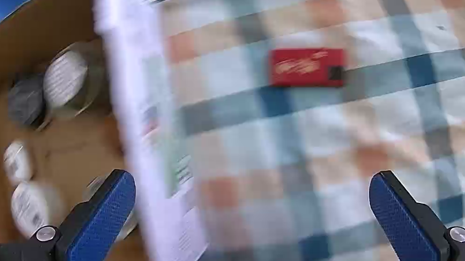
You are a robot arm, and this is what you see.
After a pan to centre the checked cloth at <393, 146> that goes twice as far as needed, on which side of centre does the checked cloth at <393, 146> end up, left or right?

left

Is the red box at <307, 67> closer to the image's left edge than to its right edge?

no

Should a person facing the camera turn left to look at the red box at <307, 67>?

yes

